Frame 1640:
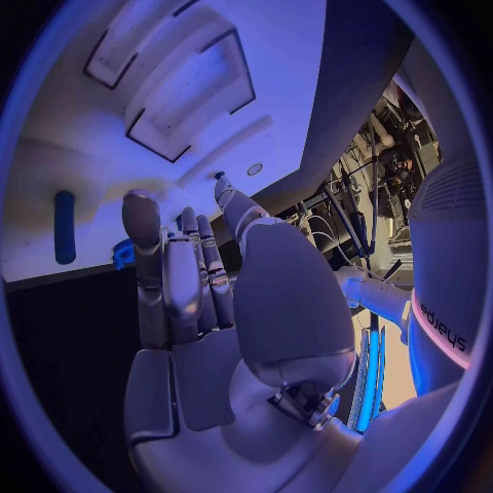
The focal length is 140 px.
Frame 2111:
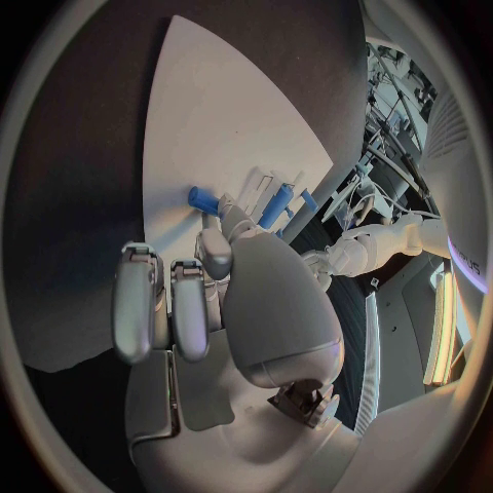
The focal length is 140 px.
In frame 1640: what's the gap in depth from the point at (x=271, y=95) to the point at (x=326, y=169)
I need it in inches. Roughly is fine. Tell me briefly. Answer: It's 10 inches farther away.
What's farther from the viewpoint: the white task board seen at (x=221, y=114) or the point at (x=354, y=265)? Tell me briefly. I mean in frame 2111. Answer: the point at (x=354, y=265)
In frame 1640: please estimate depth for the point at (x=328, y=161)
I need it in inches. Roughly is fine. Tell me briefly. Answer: I'd say 11 inches.
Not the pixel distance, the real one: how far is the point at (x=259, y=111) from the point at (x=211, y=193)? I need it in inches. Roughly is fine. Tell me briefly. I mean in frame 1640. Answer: The distance is about 4 inches.
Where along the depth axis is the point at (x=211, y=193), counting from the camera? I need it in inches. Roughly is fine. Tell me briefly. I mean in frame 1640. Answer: About 7 inches.
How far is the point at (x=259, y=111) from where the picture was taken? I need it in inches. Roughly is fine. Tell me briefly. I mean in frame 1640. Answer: The depth is 4 inches.
